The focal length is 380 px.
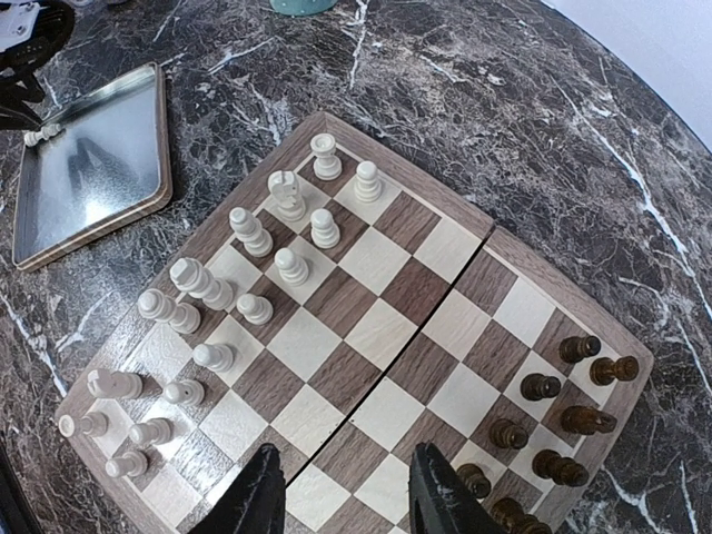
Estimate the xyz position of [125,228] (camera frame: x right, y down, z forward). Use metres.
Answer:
(-0.170, -0.030, 0.260)

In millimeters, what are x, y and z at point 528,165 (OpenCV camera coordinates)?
(139, -78, 260)

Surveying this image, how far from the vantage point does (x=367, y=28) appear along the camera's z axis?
313 millimetres

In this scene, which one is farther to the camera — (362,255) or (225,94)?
(225,94)

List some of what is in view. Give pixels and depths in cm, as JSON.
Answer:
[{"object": "board", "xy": [384, 335], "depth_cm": 20.2}]

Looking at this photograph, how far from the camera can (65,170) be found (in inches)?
11.20

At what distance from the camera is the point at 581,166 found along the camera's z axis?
0.258 metres

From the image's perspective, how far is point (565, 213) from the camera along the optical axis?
24.7cm

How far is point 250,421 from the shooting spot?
0.192m

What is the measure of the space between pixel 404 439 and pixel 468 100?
10.05 inches

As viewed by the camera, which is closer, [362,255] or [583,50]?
[362,255]

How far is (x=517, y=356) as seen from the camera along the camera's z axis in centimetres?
19.5

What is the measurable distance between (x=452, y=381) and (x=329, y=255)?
0.321 feet

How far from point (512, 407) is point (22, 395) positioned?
358 mm

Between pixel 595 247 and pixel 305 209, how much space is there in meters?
0.208

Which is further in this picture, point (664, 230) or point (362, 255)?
point (664, 230)

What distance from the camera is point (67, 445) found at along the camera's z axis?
0.210 m

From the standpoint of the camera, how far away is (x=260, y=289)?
21.4cm
